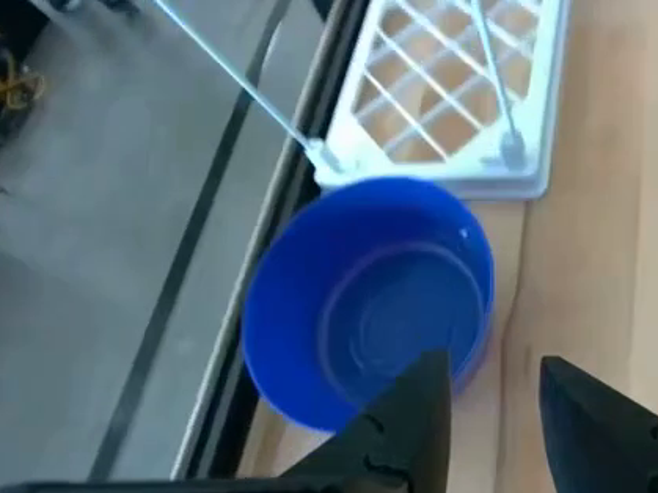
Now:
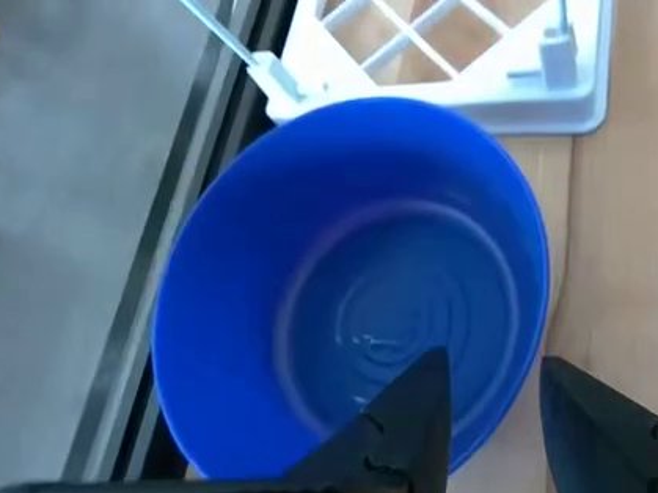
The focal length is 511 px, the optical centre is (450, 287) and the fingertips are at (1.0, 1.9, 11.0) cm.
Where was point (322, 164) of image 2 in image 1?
[356, 218]
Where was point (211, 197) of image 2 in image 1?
[280, 242]
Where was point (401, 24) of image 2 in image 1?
[411, 120]
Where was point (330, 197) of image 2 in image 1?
[360, 240]
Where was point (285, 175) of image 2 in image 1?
[331, 225]
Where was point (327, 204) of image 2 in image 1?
[357, 246]
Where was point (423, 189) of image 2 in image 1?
[421, 235]
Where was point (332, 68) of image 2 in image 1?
[362, 150]
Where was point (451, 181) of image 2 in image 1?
[441, 231]
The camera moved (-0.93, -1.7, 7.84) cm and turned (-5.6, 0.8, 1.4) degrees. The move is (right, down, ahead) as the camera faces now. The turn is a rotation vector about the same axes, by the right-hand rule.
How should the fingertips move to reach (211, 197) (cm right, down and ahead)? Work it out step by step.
Match in image 1: (280, 242)
Lens distortion: small
With the camera's turn undone = (280, 242) rotated by (5.6, -0.8, -1.4) degrees = (268, 195)
Parallax in x = 268 − 211 = 57 px
Pixels from centre = 268 − 450 = -182 px
Depth = (focal length × move right − pixels from centre × move ahead) / parallax = (511 × (-0.93) − (-182) × 7.84) / 57 = (-475.23 − (-1426.88)) / 57 = 951.65 / 57 = 16.7 cm
Right of the camera = (x − centre x) × depth / focal length = (211 − 450) × 16.7 / 511 = -7.8 cm
Down from the camera = (y − centre y) × depth / focal length = (197 − 287) × 16.7 / 511 = -2.9 cm
Offset = (right, down, depth) − fingertips = (-7.8, -2.9, 16.7) − (1.0, 1.9, 11.0) = (-8.8, -4.8, 5.7) cm
Would the fingertips close on that exact spot? no
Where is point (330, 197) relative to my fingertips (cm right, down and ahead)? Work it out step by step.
Match in image 1: (360, 240)
Lens distortion: small, but the parallax is too slight for a reliable depth
Depth by eye ≈ 17.8 cm
Right of the camera = (x − centre x) × depth / focal length = (330 − 450) × 17.8 / 511 = -4.2 cm
Down from the camera = (y − centre y) × depth / focal length = (197 − 287) × 17.8 / 511 = -3.1 cm
Offset = (right, down, depth) − fingertips = (-4.2, -3.1, 17.8) − (1.0, 1.9, 11.0) = (-5.2, -5.0, 6.8) cm
Would the fingertips close on that exact spot? no
